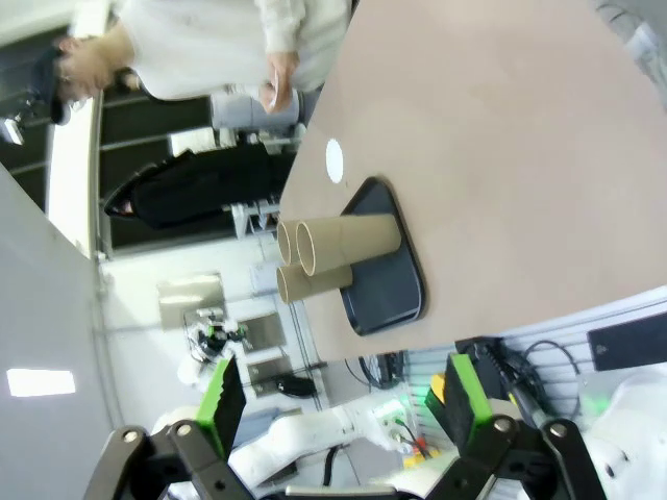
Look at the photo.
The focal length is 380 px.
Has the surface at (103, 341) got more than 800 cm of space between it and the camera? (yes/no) no
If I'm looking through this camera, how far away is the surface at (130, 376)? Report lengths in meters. About 3.580 m.
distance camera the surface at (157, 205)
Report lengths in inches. Around 88.2 in.
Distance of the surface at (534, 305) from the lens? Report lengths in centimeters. It's about 38.2 cm away.
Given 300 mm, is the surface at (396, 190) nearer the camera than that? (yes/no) no
